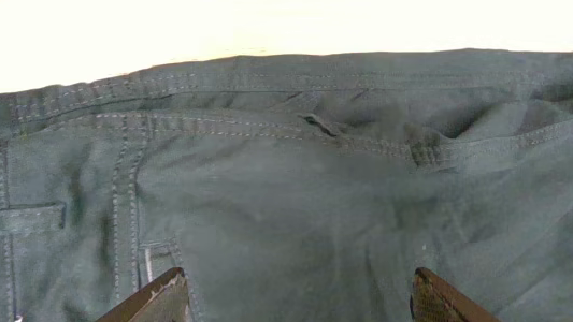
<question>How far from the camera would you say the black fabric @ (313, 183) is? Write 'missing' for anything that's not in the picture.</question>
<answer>Approximately 8.6 in.</answer>
